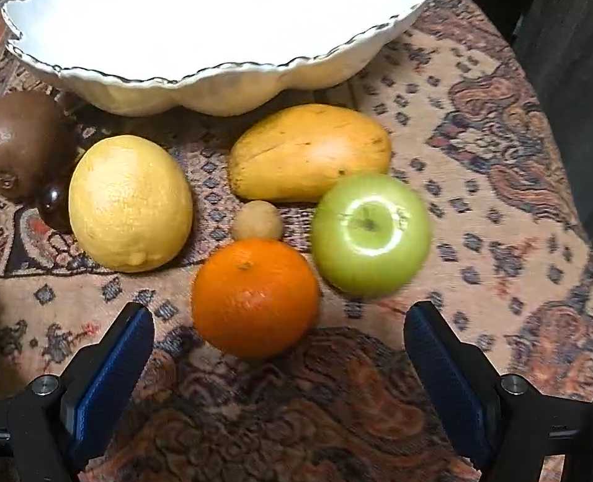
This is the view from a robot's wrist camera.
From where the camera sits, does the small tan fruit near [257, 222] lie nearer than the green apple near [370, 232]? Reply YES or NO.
NO

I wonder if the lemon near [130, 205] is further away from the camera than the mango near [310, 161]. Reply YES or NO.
NO

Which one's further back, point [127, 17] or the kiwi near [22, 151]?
Point [127, 17]

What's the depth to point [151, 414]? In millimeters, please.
141 mm

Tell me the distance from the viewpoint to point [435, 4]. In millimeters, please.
262 mm

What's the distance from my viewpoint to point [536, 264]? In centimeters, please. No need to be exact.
17 cm

